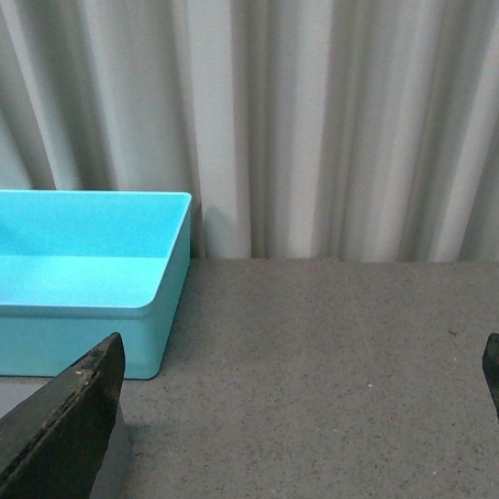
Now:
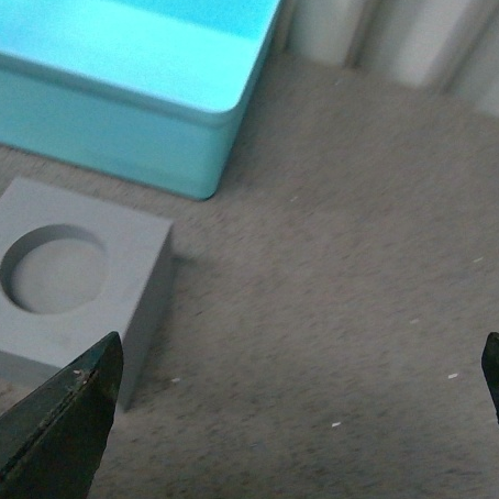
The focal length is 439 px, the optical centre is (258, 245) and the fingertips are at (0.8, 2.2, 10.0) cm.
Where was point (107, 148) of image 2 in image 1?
[69, 356]
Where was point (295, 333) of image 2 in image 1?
[236, 464]
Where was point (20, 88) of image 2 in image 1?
[1, 326]
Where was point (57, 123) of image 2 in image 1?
[29, 346]
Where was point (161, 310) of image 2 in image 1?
[123, 472]
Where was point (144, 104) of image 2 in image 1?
[90, 316]
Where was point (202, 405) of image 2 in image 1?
out of view
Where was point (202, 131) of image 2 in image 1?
[137, 323]
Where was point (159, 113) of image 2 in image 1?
[103, 319]
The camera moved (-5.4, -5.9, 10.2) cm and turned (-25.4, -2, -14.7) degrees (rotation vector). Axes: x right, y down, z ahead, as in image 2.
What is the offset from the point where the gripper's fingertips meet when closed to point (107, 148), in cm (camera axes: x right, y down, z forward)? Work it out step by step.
Same point in image 1: (69, 356)
Lens distortion: small
Without the rotation = (69, 356) rotated by (25.4, 2, 14.7) degrees = (88, 110)
Parallax in y = 110 - 148 = -38 px
Pixels from centre = 110 - 245 = -135 px
Depth = (focal length · move down - pixels from centre · move ahead) / parallax = (439 · (-5.9) - (-135) · 10.2) / (-38) = (-2590.1 - (-1377)) / (-38) = -1213.1 / (-38) = 31.9 cm
Right of the camera ≈ -11.1 cm
Down from the camera ≈ -7.1 cm
Offset = (right, down, depth) - fingertips = (-11.1, -7.1, 31.9) - (0.8, 2.2, 10.0) = (-11.9, -9.3, 21.9) cm
If I closed now, would that point be between the fingertips? no
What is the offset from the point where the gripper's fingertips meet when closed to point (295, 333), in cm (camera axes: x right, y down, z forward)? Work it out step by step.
Same point in image 1: (236, 464)
Lens distortion: small
Without the rotation = (236, 464) rotated by (25.4, 2, 14.7) degrees = (227, 246)
Parallax in y = 246 - 333 = -87 px
Pixels from centre = 246 - 245 = 1 px
Depth = (focal length · move down - pixels from centre · move ahead) / parallax = (439 · (-5.9) - 1 · 10.2) / (-87) = (-2590.1 - 10.2) / (-87) = -2600.3 / (-87) = 29.9 cm
Right of the camera = (x - centre x) · depth / focal length = (295 - 258) · 29.9 / 439 = 2.5 cm
Down from the camera = (y - centre y) · depth / focal length = (333 - 245) · 29.9 / 439 = 6.0 cm
Offset = (right, down, depth) - fingertips = (2.5, 6.0, 29.9) - (0.8, 2.2, 10.0) = (1.7, 3.8, 19.9) cm
If I closed now, would that point be between the fingertips? no
